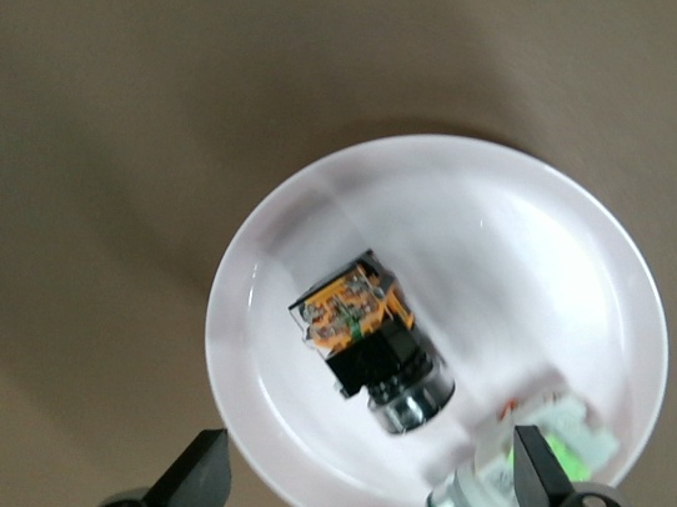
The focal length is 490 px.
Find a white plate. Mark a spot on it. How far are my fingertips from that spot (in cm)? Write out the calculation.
Where the fingertips would meet: at (370, 435), depth ≈ 16.4 cm
White plate: at (528, 285), depth ≈ 19.4 cm
Forward = object depth - fingertip depth = 19.4 - 16.4 = 3.0 cm
Right of the fingertips ≈ 6.1 cm
Down from the fingertips ≈ -4.9 cm
Distance = √(forward² + right² + down²) = √(3.0² + 6.1² + (-4.9)²) = 8.4 cm
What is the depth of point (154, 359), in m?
0.225
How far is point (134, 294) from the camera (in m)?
0.217
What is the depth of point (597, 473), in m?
0.202
